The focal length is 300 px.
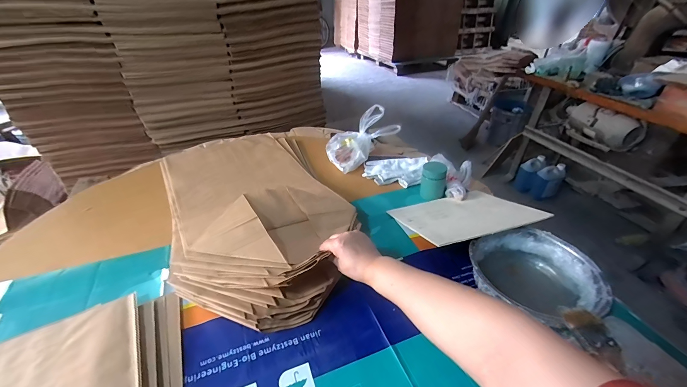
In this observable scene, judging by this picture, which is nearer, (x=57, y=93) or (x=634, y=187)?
(x=57, y=93)

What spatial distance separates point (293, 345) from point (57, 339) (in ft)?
1.215

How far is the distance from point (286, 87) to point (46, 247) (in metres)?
0.976

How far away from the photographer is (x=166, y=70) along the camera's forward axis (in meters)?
1.114

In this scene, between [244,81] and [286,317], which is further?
[244,81]

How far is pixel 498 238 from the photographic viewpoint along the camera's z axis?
0.629 meters

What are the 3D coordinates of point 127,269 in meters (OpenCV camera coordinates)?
(-0.448, 0.158, 0.619)

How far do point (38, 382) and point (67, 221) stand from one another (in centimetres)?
45.8

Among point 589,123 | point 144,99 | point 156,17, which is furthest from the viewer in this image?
point 589,123

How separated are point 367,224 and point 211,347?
418mm

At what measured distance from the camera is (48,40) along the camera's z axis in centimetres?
94.4

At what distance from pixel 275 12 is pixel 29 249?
105.0cm

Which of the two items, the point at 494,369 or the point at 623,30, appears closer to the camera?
the point at 494,369

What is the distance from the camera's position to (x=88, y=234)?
0.731m

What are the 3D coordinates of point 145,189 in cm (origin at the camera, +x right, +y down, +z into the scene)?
(-58.5, -1.3, 87.9)

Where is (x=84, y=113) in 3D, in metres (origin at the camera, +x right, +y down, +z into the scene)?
(-0.982, -0.304, 1.128)

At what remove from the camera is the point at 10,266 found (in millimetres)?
616

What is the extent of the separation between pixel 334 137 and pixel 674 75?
52.47 inches

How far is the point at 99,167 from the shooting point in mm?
1244

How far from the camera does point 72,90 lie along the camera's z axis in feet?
3.501

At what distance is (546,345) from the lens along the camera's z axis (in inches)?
10.53

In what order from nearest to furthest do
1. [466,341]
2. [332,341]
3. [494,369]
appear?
[494,369] < [466,341] < [332,341]

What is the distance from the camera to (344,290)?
1.885 feet
